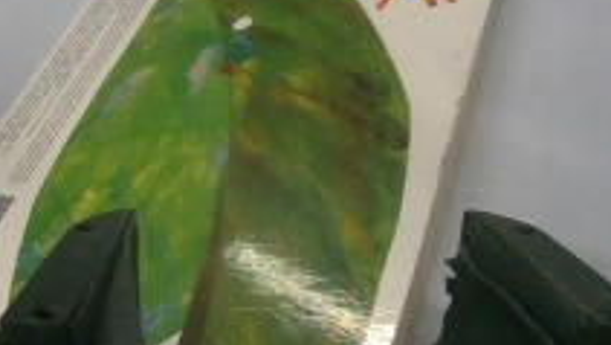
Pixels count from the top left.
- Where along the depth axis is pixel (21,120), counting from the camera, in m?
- 0.180 meters or so.
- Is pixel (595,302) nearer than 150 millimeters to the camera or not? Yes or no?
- Yes.
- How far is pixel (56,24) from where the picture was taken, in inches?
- About 8.9 inches.
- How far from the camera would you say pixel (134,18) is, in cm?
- Depth: 19.4 centimeters.
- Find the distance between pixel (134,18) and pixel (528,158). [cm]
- Looks like 12.2 centimeters.
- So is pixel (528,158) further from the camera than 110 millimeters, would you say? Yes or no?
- Yes.
